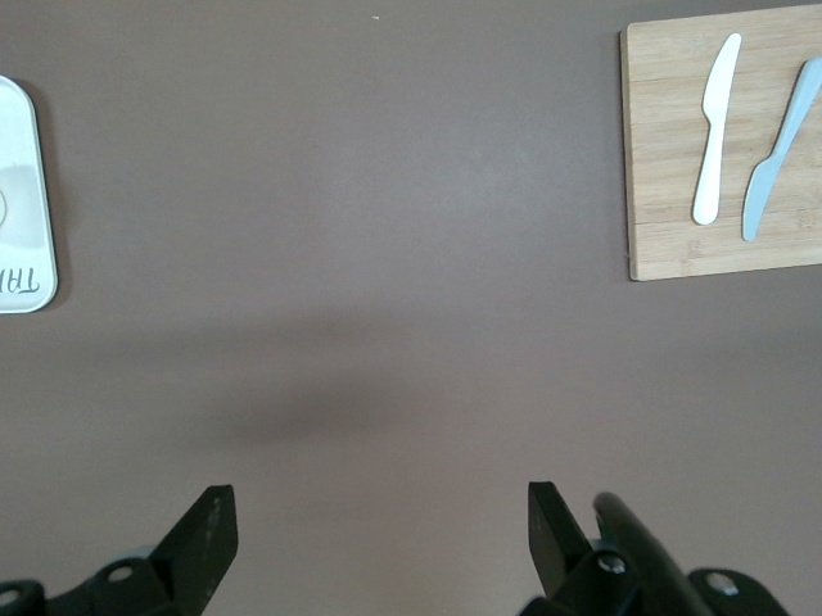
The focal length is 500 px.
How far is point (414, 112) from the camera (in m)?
0.472
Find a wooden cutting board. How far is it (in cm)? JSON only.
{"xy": [669, 57], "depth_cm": 45.4}
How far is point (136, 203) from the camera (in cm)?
47.8
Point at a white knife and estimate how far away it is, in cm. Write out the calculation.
Pixel: (717, 90)
Edges: (701, 224), (726, 39)
Size in pixels = sqrt((726 - 701)**2 + (224 - 39)**2) = 187 px
True size ~ 16.8 cm
Depth = focal length * true size / size in pixels = 500 * 16.8 / 187 = 44.9 cm
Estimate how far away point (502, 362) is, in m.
0.505
